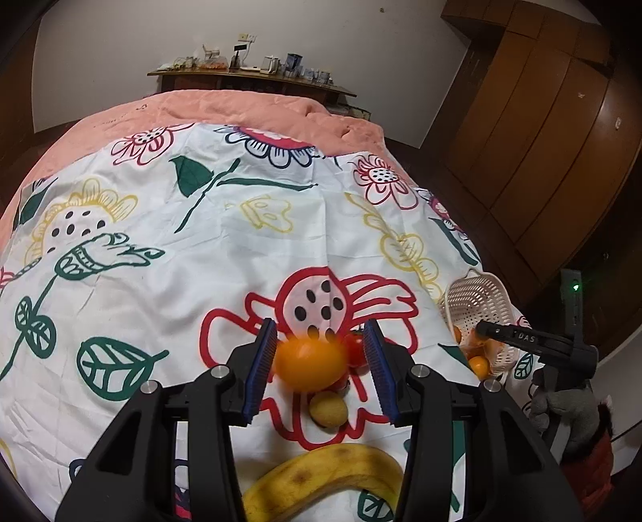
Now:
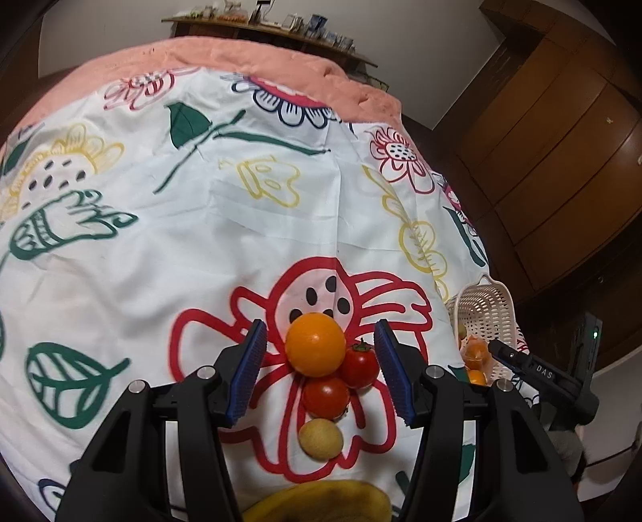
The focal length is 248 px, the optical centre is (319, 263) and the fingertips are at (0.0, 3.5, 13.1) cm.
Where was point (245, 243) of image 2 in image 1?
[253, 261]
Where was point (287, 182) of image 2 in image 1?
[281, 213]
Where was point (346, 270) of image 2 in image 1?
[337, 276]
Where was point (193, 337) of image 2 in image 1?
[219, 329]
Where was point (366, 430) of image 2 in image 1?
[368, 402]
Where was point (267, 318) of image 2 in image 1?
[276, 314]
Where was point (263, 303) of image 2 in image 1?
[271, 303]
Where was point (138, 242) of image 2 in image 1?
[169, 266]
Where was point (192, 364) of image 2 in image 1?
[219, 350]
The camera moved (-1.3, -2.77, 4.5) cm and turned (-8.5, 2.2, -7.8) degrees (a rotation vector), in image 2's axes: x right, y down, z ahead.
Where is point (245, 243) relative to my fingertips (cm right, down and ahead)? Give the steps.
Same point in image 1: (253, 261)
Lens distortion: small
Without the rotation = (253, 261) rotated by (8.5, -2.2, 7.8) degrees = (245, 214)
Shift in y = 214 − 243 = -29 px
Pixels from centre = 214 − 263 = -49 px
Depth = (focal length × move down − pixels from centre × move ahead) ÷ shift = (248 × (-2.77) − (-49) × 4.5) ÷ (-29) = (-686.96 − (-220.5)) ÷ (-29) = -466.46 ÷ (-29) = 16.1 cm
Right of the camera = (x − centre x) × depth ÷ focal length = (245 − 319) × 16.1 ÷ 248 = -4.8 cm
Down from the camera = (y − centre y) × depth ÷ focal length = (243 − 263) × 16.1 ÷ 248 = -1.3 cm
Offset = (right, down, depth) − fingertips = (-4.8, -1.3, 16.1) − (0.0, 3.5, 13.1) = (-4.8, -4.8, 3.0) cm
Between the fingers? no
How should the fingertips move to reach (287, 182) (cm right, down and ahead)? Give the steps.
Same point in image 1: (281, 213)
Lens distortion: too large to triangulate
Depth ≈ 21.2 cm
Right of the camera ≈ -2.9 cm
Down from the camera ≈ -7.3 cm
Offset = (right, down, depth) − fingertips = (-2.9, -7.3, 21.2) − (0.0, 3.5, 13.1) = (-2.9, -10.8, 8.1) cm
Between the fingers? no
